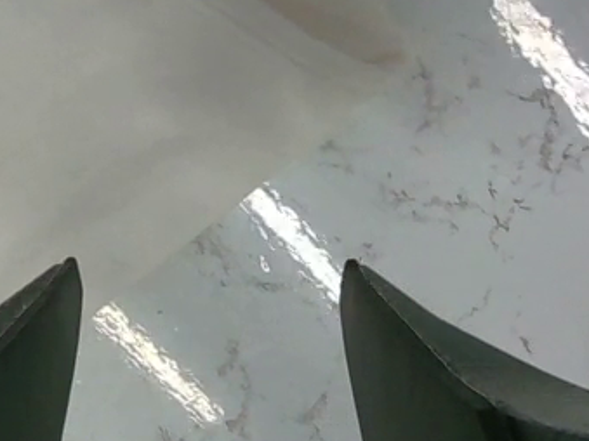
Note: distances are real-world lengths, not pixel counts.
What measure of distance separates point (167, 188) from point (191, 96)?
0.102ft

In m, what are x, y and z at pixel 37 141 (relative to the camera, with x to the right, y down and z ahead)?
(-0.080, -0.025, 0.204)

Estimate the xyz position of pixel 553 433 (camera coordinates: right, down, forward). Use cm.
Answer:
(2.3, 1.9, 6.4)

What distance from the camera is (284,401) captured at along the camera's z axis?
0.237 m

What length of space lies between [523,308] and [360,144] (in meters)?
0.069

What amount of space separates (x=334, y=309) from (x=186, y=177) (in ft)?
0.203

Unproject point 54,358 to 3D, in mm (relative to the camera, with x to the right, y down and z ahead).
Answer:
(-44, 25, 122)

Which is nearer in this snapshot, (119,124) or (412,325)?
(412,325)

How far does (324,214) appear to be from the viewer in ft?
0.662

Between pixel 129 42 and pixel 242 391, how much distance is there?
12.5 cm

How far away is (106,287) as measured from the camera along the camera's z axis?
0.741 feet

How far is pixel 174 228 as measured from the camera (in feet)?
0.694

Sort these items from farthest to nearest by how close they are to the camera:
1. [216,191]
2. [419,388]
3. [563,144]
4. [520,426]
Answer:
1. [216,191]
2. [563,144]
3. [419,388]
4. [520,426]

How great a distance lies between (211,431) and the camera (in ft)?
0.819

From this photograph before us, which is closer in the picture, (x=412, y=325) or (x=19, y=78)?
(x=412, y=325)

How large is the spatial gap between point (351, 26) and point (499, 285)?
0.285ft

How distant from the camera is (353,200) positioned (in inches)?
7.80

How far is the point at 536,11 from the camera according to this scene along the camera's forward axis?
168mm

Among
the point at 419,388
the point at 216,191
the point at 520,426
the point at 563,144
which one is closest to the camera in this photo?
the point at 520,426

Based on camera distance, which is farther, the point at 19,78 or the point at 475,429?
the point at 19,78

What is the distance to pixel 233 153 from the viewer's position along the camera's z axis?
0.197 meters

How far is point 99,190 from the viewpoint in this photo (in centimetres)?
20.9

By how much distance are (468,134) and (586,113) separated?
0.029 meters
